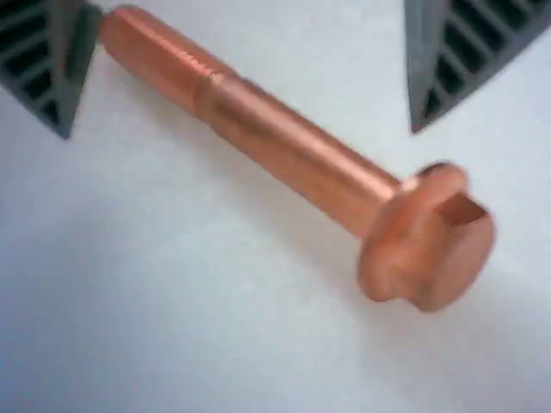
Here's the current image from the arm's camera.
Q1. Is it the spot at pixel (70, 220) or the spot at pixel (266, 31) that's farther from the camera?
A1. The spot at pixel (70, 220) is further.

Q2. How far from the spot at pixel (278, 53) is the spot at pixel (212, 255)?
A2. My estimate is 9.1cm.

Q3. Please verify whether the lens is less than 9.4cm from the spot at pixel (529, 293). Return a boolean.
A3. False

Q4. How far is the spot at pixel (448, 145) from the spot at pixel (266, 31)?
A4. Approximately 7.2cm.

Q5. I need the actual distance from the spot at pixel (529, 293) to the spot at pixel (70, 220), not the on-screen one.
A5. Around 19.9cm, point to point.

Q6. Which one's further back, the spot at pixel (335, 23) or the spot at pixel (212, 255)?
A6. It would be the spot at pixel (212, 255).

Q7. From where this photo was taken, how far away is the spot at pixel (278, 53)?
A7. It's roughly 12.6cm from the lens.

